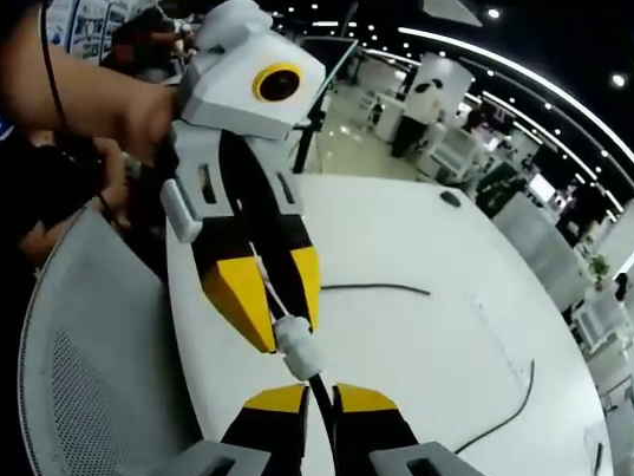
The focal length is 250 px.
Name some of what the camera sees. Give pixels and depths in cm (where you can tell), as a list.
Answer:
- gland (294, 338): 11.2 cm
- black cable (324, 410)
- grey mesh chair (100, 385)

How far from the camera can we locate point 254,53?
0.096 m

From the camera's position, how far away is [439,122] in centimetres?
288.3

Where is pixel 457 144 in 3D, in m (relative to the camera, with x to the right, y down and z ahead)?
(1.595, -1.104, 2.403)

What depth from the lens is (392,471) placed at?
37 millimetres

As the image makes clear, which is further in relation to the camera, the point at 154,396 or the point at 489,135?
the point at 489,135

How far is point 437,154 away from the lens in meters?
2.638

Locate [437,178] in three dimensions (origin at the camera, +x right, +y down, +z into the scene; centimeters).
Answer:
(152.8, -78.2, 287.8)

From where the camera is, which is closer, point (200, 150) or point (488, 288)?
point (200, 150)

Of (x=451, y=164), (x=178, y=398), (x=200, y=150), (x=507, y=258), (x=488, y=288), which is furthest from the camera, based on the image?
(x=451, y=164)

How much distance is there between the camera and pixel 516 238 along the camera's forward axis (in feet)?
2.833

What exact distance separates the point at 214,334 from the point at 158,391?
10.8 centimetres

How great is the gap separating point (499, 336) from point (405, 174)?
2.964 m

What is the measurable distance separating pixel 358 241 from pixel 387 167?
2.867 m

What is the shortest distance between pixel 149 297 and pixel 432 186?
1.020 m

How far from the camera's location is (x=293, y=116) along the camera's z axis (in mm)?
142

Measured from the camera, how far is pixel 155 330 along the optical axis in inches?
10.33

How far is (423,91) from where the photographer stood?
107.27 inches
